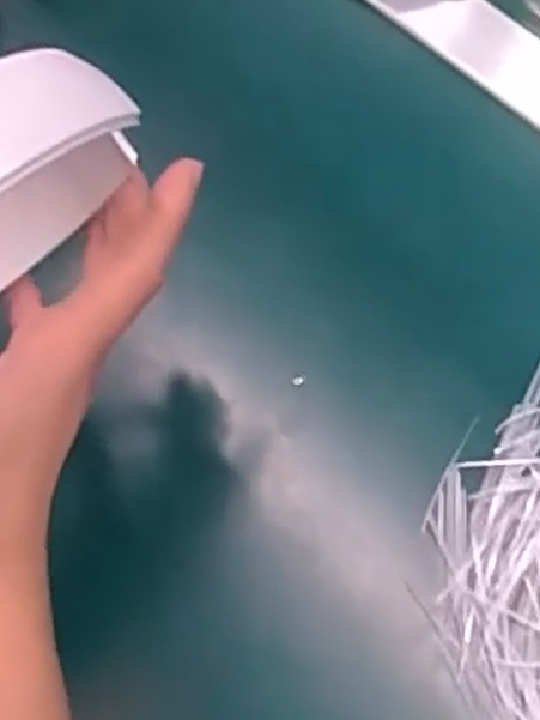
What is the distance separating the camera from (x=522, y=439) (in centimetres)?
34.8

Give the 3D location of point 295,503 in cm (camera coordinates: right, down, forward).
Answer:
(1.4, 7.8, 49.1)

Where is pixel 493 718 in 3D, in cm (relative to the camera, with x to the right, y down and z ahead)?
(7.7, 12.3, 30.6)

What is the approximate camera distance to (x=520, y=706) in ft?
0.999

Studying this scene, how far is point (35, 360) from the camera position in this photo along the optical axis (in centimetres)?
25.4

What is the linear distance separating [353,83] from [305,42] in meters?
0.033

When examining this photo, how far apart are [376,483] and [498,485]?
5.66 inches

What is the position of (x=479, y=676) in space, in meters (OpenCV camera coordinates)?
(0.073, 0.110, 0.312)

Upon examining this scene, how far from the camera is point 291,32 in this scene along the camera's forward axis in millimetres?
482

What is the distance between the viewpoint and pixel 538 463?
0.342m

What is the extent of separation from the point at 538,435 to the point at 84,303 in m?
0.184

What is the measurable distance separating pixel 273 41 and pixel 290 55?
12mm

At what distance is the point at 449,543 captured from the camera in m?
0.332

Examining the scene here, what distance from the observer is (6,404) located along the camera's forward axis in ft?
0.807

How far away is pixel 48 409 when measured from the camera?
25.4cm

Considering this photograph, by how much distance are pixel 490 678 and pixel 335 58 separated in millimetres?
310

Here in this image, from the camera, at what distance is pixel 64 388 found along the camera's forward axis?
0.840ft
